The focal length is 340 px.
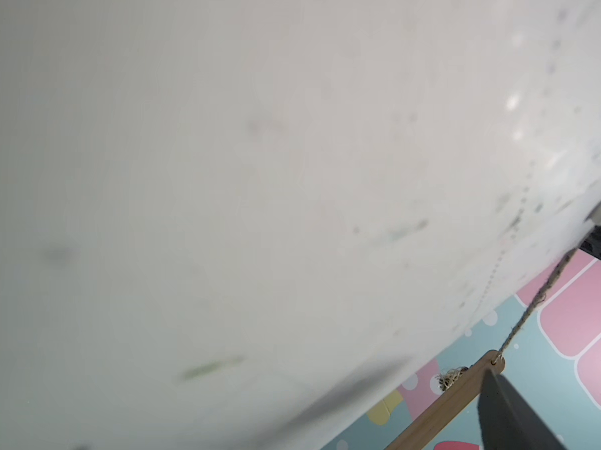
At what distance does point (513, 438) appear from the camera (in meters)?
0.068

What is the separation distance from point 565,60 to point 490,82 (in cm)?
1.1

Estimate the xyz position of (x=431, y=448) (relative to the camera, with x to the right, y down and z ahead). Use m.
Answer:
(0.237, 0.379, 0.590)

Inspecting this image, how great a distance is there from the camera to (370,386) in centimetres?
10.3

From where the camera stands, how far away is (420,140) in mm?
33

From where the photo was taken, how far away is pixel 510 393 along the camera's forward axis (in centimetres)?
7.6

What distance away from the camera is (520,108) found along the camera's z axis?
0.034 m

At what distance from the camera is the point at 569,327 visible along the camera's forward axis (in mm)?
565

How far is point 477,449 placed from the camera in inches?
22.51

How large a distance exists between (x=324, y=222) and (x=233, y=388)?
32 mm

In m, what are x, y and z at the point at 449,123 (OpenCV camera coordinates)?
(0.016, -0.010, 0.032)

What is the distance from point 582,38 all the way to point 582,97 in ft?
0.033

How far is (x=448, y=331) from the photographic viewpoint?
10.5 centimetres

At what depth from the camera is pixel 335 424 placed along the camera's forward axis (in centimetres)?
11.8

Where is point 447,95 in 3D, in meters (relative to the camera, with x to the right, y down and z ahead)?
(0.015, -0.012, 0.031)
